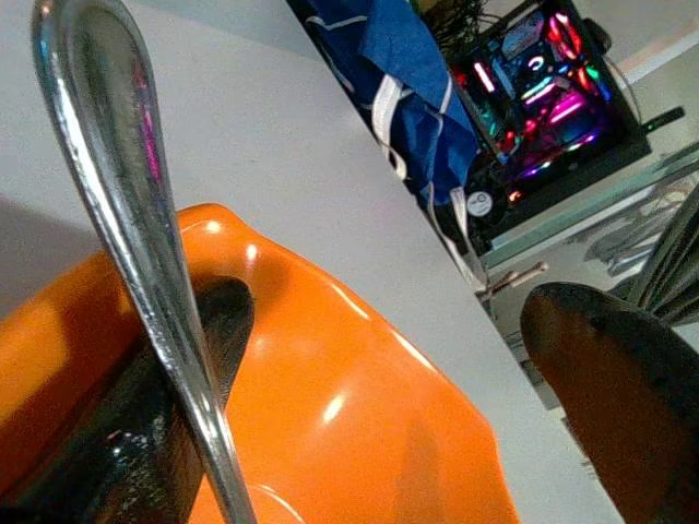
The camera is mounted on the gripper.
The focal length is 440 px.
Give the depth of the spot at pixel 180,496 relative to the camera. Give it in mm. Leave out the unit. 66
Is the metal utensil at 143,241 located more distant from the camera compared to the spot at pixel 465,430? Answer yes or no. No
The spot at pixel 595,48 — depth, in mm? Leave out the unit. 939
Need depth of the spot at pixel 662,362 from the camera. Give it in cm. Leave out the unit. 6.5
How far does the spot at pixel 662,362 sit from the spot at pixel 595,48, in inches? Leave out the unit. 43.4
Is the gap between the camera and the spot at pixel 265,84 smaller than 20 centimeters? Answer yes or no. No
